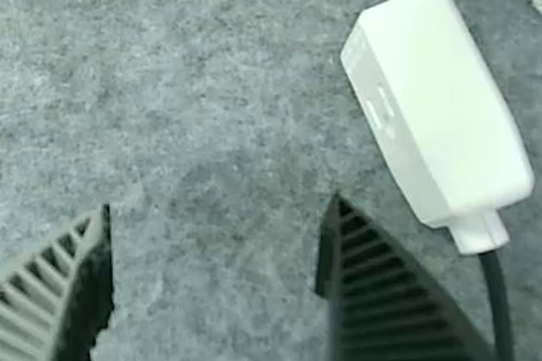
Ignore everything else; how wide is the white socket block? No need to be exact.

3 centimeters

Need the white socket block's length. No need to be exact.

6 centimeters

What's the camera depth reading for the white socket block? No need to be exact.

14 centimeters

